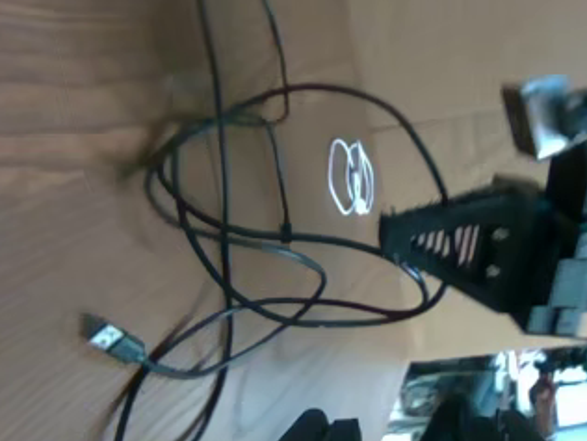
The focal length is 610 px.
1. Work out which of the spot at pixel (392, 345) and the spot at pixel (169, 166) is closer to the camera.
The spot at pixel (169, 166).
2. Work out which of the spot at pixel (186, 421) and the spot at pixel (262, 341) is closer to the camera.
The spot at pixel (186, 421).
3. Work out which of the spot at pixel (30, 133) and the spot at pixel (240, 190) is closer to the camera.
The spot at pixel (30, 133).
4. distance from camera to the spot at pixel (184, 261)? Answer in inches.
17.3 inches.
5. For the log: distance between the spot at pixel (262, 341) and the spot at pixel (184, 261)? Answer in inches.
4.9 inches.
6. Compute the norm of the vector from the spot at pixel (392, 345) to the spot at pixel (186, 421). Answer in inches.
22.0 inches.
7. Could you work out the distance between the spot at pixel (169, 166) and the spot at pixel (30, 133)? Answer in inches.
4.6 inches.
